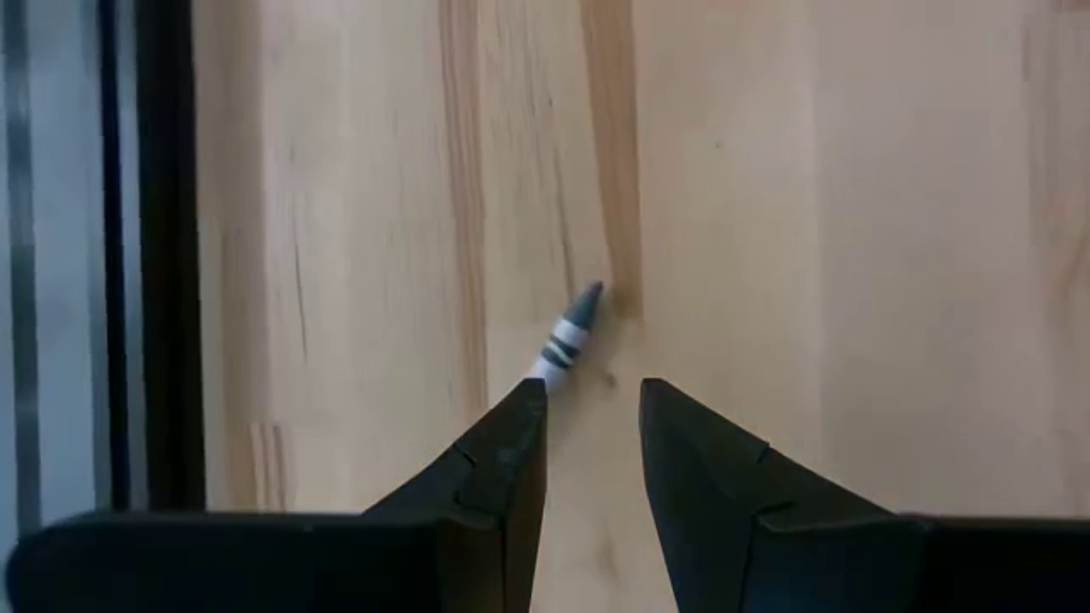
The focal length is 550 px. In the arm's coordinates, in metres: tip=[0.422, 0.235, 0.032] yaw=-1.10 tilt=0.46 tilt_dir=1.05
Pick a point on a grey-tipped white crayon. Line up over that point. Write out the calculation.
Grey-tipped white crayon: pixel (554, 363)
Spot straight below the gripper: (624, 388)
Gap right in the image ≈ -0.018 m
Gap up in the image ≈ 0.006 m
Image right, in the arm's axes = (cos(yaw), sin(yaw)) = (cos(-1.10), sin(-1.10)) = (0.454, -0.891)
Image up, in the arm's axes = (-sin(yaw), cos(yaw)) = (0.891, 0.454)
Move = gap right × image right + gap up × image up = -0.018 × (0.454, -0.891) + 0.006 × (0.891, 0.454) = (-0.003, 0.019) m
New position = tip + move = (0.422, 0.235) + (-0.003, 0.019) = (0.419, 0.254) m
Distance to move = √((-0.003)² + 0.019²) = 0.019 m
Lined up before the move (within 0.02 m)? 0.019 < 0.02, so yes
